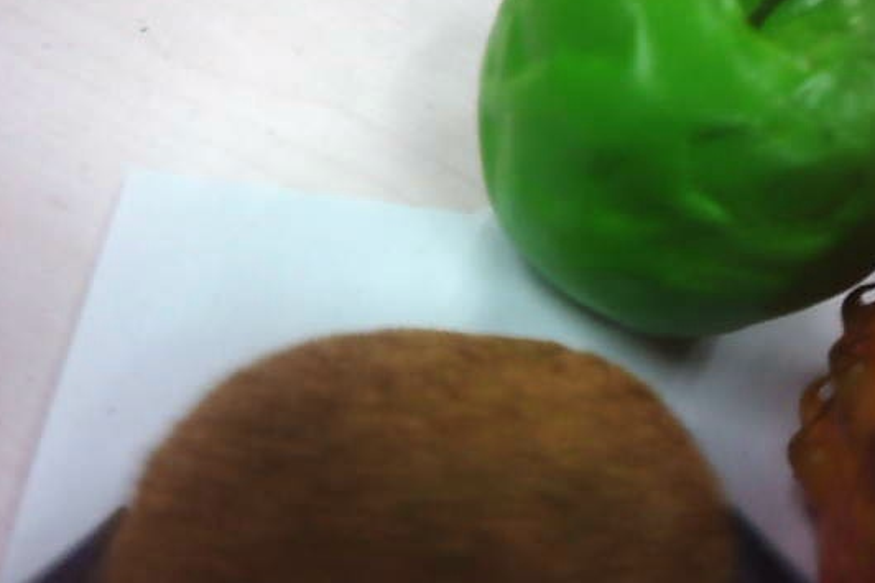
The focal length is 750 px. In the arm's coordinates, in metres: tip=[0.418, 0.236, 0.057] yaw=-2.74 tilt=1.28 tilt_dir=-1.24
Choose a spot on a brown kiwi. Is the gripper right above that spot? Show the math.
Brown kiwi: pixel (415, 483)
Where the gripper would land: (428, 516)
Offset right in the image ≈ -0.005 m
Offset up in the image ≈ -0.004 m
Image right, in the arm's axes = (cos(yaw), sin(yaw)) = (cos(-2.74), sin(-2.74)) = (-0.920, -0.391)
Image up, in the arm's axes = (-sin(yaw), cos(yaw)) = (0.391, -0.920)
Move = offset right × image right + offset up × image up = -0.005 × (-0.920, -0.391) + (-0.004) × (0.391, -0.920) = (0.003, 0.006) m
Goal = tip + move = (0.418, 0.236) + (0.003, 0.006) = (0.421, 0.242) m
Distance to move = √(0.003² + 0.006²) = 0.007 m
Lined up (within 0.02 m)? 0.007 < 0.02, so yes
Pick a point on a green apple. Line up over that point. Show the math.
Green apple: pixel (712, 96)
Where the gripper would land: (428, 516)
Offset right in the image ≈ 0.027 m
Offset up in the image ≈ 0.044 m
Image right, in the arm's axes = (cos(yaw), sin(yaw)) = (cos(-2.74), sin(-2.74)) = (-0.920, -0.391)
Image up, in the arm's axes = (-sin(yaw), cos(yaw)) = (0.391, -0.920)
Move = offset right × image right + offset up × image up = 0.027 × (-0.920, -0.391) + 0.044 × (0.391, -0.920) = (-0.008, -0.051) m
Goal = tip + move = (0.418, 0.236) + (-0.008, -0.051) = (0.410, 0.185) m
Distance to move = √((-0.008)² + (-0.051)²) = 0.052 m
Lined up to begin with (within 0.02 m)? 0.052 ≥ 0.02, so no
